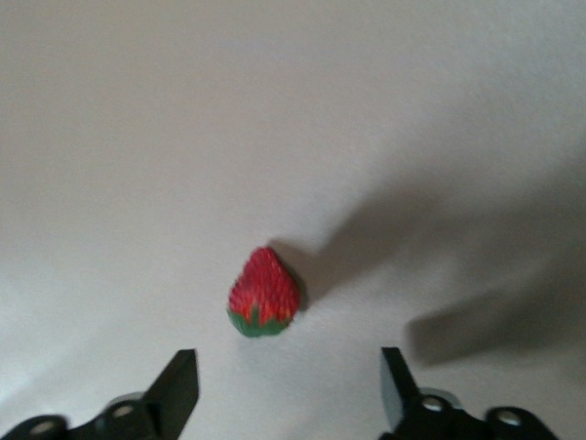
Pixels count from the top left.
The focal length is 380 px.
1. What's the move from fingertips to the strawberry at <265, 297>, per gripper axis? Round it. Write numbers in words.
One centimetre to the left; three centimetres up; zero centimetres forward.
